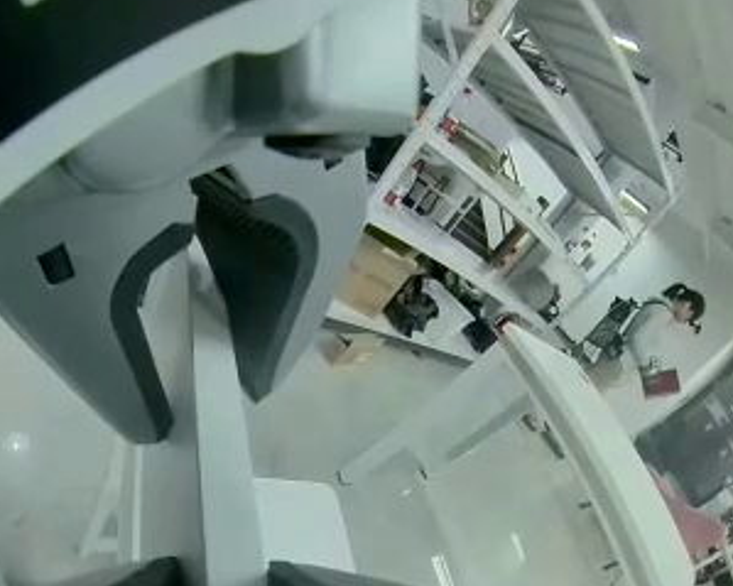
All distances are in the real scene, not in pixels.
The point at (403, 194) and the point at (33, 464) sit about 163 cm from each other.
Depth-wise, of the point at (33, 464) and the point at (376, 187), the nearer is the point at (33, 464).
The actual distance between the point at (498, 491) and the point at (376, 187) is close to 170 cm.
